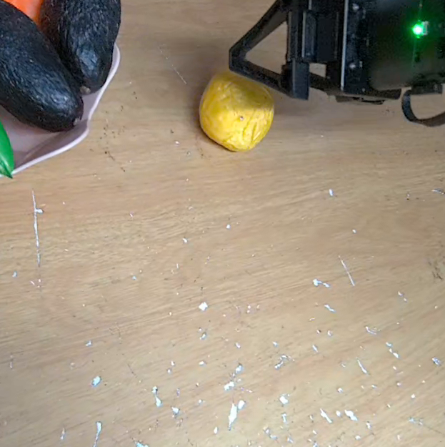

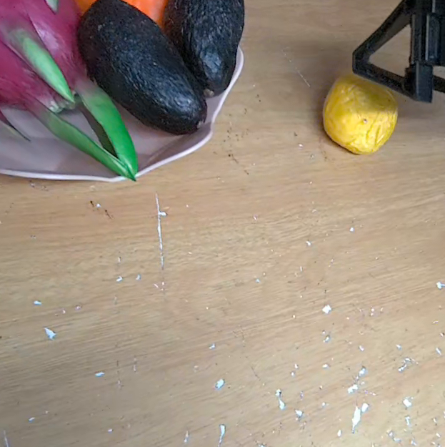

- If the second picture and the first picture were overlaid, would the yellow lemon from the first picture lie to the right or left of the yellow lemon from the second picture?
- Left.
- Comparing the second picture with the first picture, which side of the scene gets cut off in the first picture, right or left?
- Left.
